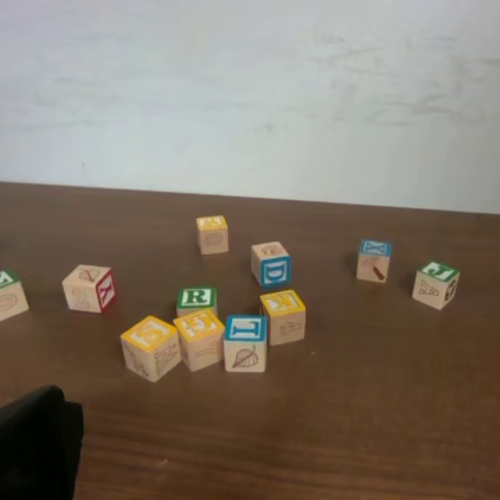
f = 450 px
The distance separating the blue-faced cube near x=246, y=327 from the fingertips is 24.9 centimetres.
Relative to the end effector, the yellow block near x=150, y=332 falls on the left.
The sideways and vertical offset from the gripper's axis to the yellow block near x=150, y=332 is 10.4 centimetres to the left and 12.3 centimetres down.
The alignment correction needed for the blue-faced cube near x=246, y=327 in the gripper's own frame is 3.5 centimetres to the left and 12.4 centimetres down.
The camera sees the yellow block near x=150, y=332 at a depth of 33.2 centimetres.
